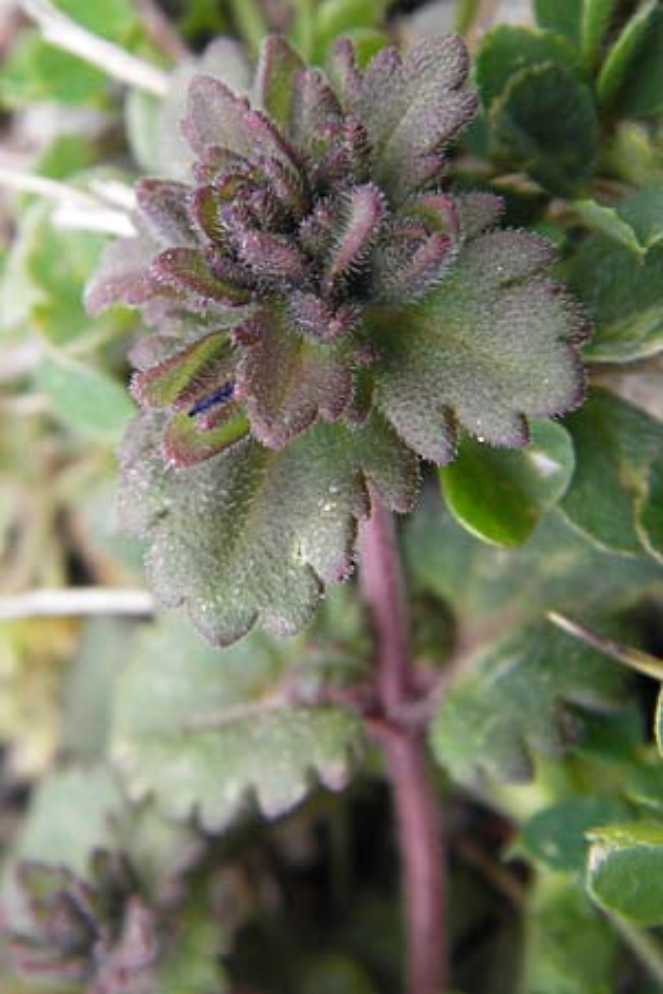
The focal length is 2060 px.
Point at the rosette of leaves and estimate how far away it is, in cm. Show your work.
Position in the image: (319, 325)
Edges: (213, 639), (421, 43)
Apparent size = √((421 − 213)² + (639 − 43)²) = 631 px
Physical size ≈ 2.0 cm
Depth = focal length × physical size ÷ apparent size = 2060 × 2.0 ÷ 631 = 6.5 cm
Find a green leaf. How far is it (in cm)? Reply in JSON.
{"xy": [257, 520], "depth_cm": 6.7}
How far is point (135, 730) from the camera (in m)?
0.09
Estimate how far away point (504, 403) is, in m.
0.06
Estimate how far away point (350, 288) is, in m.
0.07
